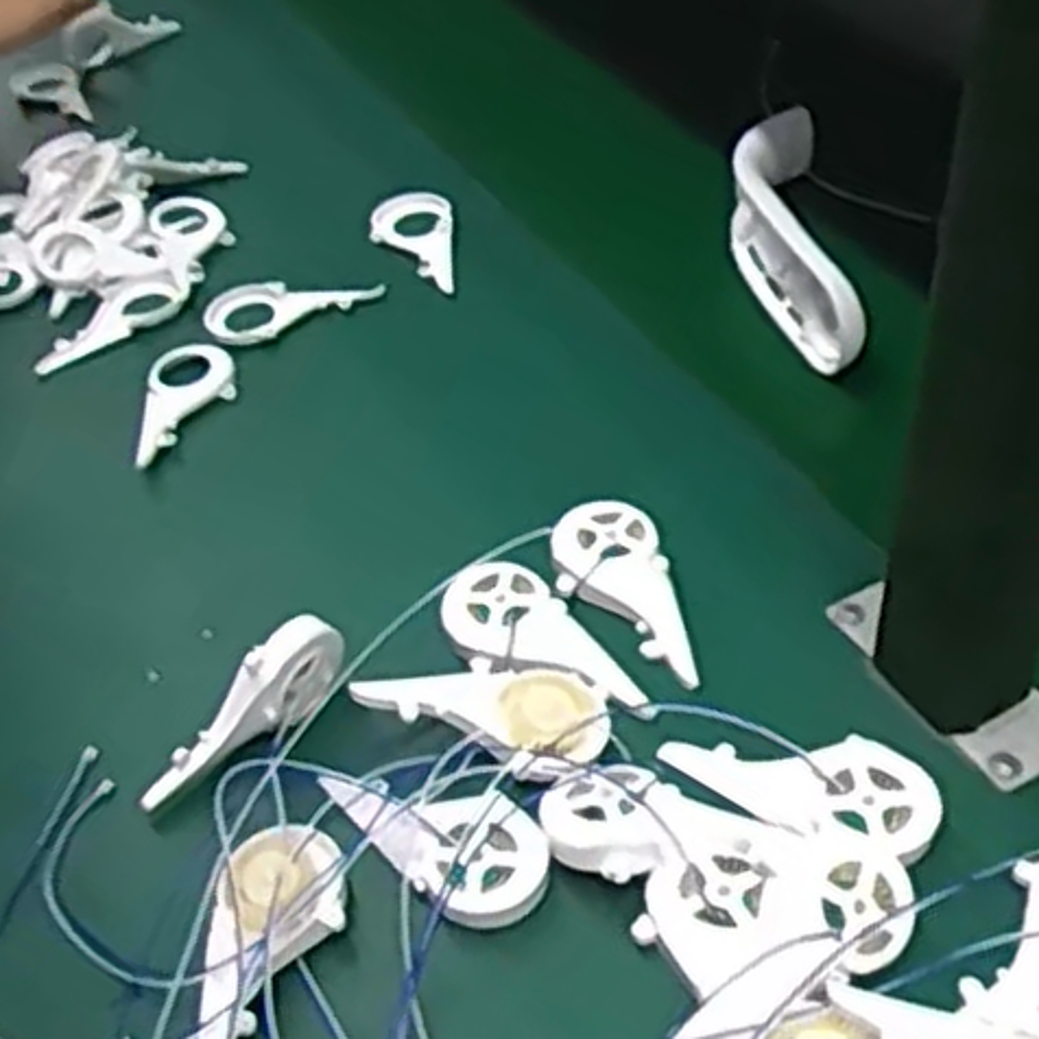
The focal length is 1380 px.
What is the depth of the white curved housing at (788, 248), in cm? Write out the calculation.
Edge pixels: (753, 124), (825, 377)
Real span ≈ 13.9 cm
Span in pixels = √((825 - 753)² + (377 - 124)²) = 263 px
Distance from the camera = focal length · real span / span in pixels = 1380 · 13.9 / 263 = 72.9 cm
